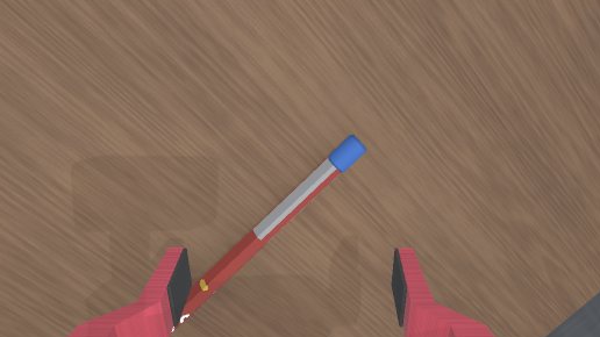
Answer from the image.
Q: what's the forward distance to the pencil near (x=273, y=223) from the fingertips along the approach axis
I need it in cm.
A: That'd be 2.8 centimetres.
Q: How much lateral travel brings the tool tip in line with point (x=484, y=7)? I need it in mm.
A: Looks like 78 millimetres to the right.
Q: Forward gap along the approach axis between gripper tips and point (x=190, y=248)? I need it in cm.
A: 2.8 centimetres along the approach axis.
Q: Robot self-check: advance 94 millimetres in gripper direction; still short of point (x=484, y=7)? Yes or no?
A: no
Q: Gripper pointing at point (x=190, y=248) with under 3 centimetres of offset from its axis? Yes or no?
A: no
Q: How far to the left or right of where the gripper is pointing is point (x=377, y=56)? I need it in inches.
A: For point (x=377, y=56): 1.3 inches to the right.
